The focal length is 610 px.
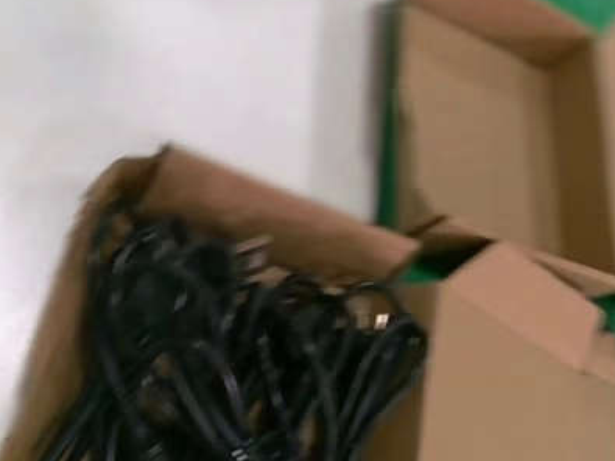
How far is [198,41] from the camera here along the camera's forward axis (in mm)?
444

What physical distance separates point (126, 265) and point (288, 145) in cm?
17.0

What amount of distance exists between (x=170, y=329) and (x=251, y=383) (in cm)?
5.8

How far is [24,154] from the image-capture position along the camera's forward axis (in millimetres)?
352

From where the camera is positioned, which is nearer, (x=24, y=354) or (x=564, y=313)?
(x=24, y=354)

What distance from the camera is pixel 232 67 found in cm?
45.0

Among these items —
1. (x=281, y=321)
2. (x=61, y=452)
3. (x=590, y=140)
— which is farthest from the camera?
(x=590, y=140)

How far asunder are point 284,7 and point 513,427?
0.361 metres

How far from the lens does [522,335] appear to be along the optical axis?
469mm

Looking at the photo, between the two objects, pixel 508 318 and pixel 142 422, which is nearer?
pixel 142 422

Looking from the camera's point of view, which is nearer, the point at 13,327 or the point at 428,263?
the point at 13,327

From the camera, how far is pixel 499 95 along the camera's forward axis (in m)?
0.576

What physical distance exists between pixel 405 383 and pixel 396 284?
0.252 feet

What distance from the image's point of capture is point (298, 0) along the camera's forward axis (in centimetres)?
50.5

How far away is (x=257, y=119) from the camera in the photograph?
443 millimetres

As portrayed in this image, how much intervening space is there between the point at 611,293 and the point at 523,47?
244mm

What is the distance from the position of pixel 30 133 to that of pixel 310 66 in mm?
223

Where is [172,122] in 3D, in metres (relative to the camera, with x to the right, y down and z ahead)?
(-0.092, -0.073, 0.409)

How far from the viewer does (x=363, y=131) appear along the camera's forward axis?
1.601 feet

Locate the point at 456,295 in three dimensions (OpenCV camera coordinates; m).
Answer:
(0.101, 0.045, 0.428)

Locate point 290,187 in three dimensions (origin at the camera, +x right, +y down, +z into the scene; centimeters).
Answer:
(-1.3, -3.0, 43.6)

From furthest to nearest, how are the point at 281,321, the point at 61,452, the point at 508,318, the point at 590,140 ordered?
the point at 590,140 > the point at 508,318 > the point at 281,321 > the point at 61,452

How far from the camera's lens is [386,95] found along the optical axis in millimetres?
512
